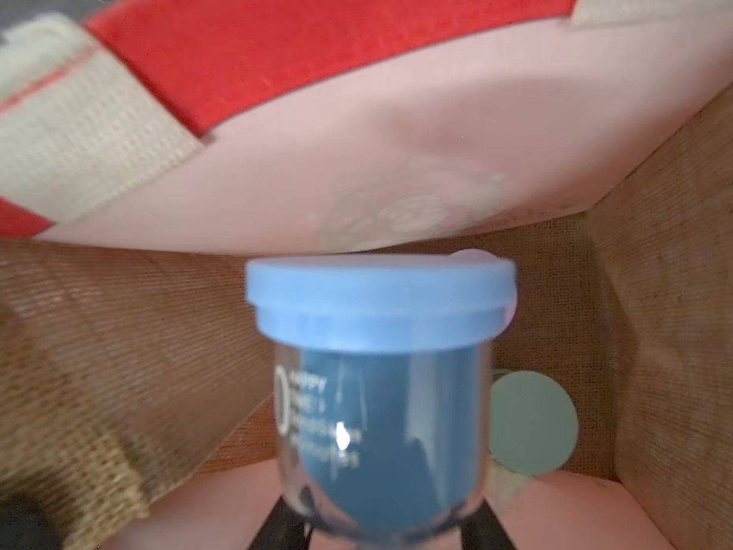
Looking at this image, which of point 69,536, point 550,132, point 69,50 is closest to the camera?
point 69,50

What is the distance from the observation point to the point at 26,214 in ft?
0.319

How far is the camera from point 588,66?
0.085m

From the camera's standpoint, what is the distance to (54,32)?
6.8 cm

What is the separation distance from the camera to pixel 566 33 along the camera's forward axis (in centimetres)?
7.6

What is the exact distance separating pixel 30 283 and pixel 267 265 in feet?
0.281

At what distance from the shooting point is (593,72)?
0.289 feet

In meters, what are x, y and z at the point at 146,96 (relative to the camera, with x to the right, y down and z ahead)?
(-0.040, -0.031, 0.078)

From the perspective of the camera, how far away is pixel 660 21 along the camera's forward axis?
0.243 feet

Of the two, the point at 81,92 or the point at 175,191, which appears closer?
the point at 81,92

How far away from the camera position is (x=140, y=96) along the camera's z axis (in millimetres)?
77

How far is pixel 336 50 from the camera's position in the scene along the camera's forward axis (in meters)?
0.076

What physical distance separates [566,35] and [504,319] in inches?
2.13

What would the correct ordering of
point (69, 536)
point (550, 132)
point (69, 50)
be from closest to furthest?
point (69, 50) < point (69, 536) < point (550, 132)

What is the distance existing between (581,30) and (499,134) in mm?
38

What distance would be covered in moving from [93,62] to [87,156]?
21mm

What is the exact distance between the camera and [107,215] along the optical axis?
0.107 m

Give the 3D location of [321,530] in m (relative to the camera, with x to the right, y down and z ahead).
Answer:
(-0.008, 0.042, 0.071)

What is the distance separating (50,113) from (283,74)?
4.2 centimetres

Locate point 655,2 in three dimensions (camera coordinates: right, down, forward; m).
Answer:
(0.052, -0.046, 0.069)

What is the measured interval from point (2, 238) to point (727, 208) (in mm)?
205

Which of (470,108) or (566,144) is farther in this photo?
(566,144)
